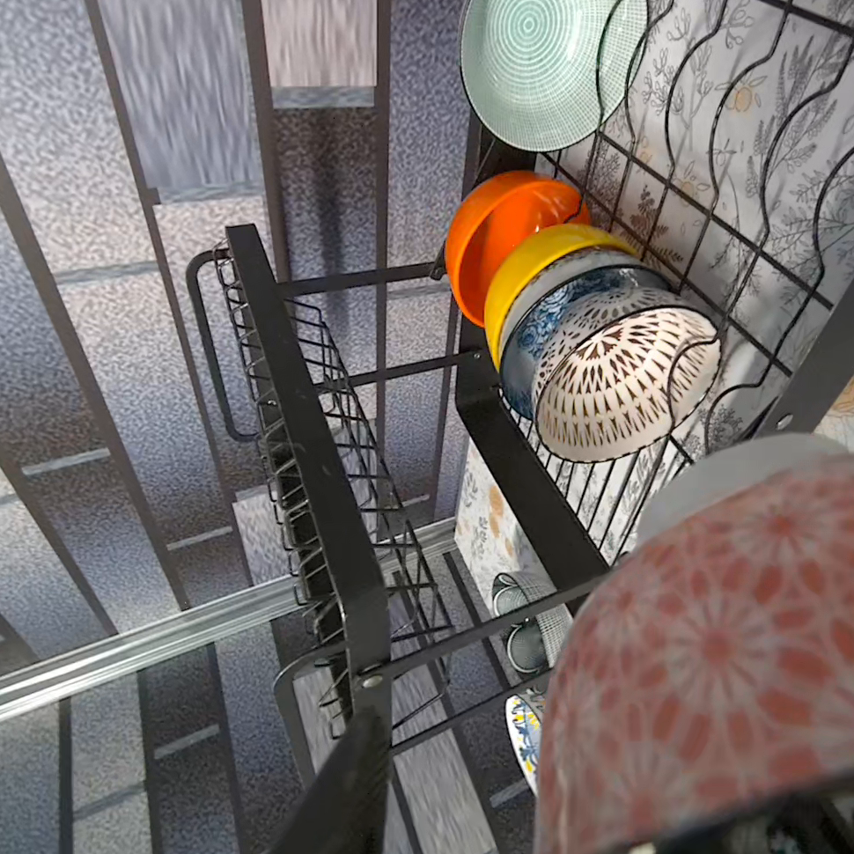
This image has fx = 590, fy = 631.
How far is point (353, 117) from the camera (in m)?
0.487
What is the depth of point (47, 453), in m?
0.561
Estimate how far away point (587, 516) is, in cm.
53.3
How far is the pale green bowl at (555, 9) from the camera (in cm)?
35.5
